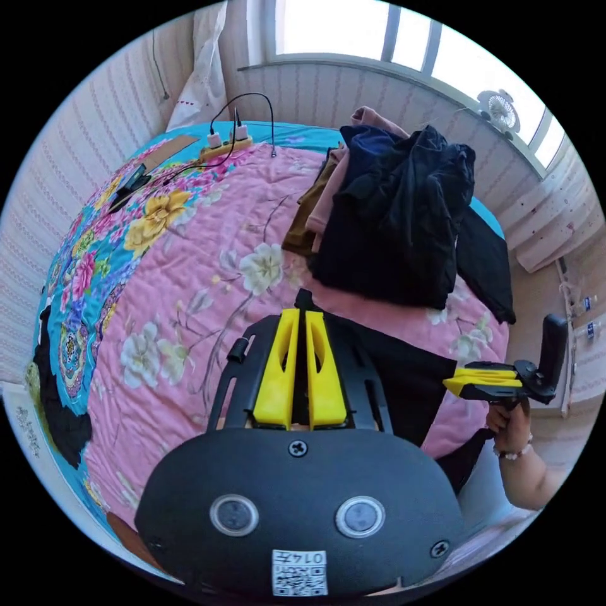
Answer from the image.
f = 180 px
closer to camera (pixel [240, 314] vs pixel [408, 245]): Pixel [408, 245].
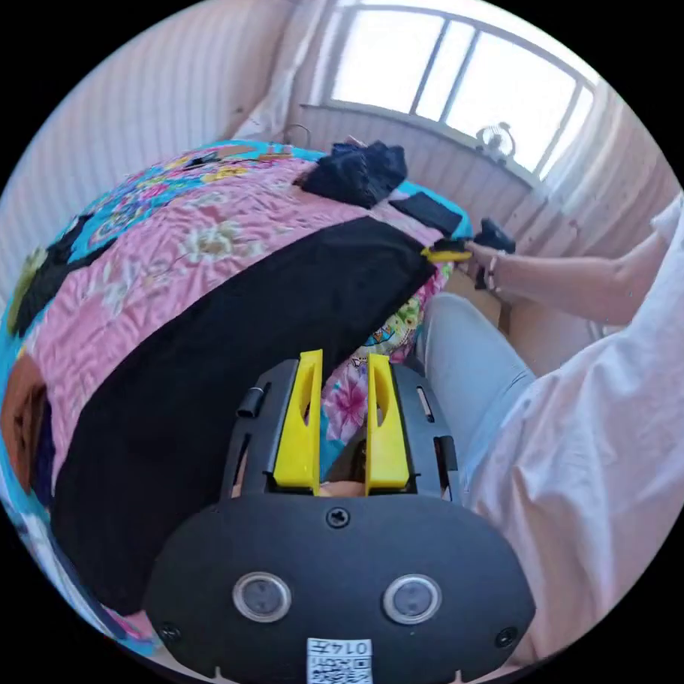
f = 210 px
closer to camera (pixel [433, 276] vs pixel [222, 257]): Pixel [222, 257].
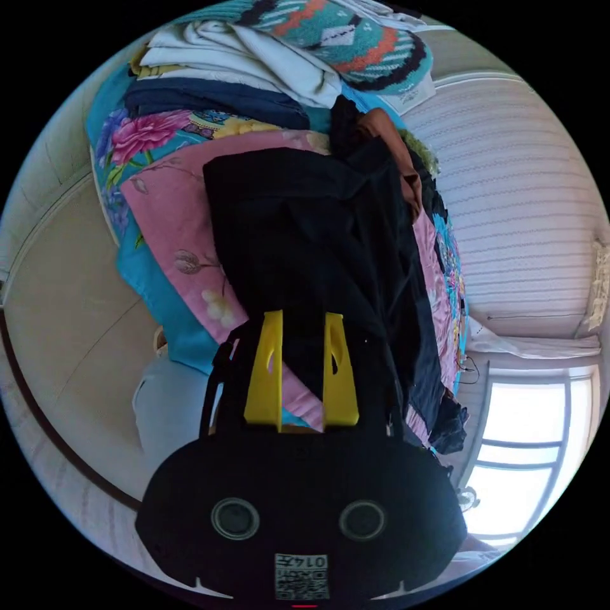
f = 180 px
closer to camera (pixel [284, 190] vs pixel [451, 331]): Pixel [284, 190].
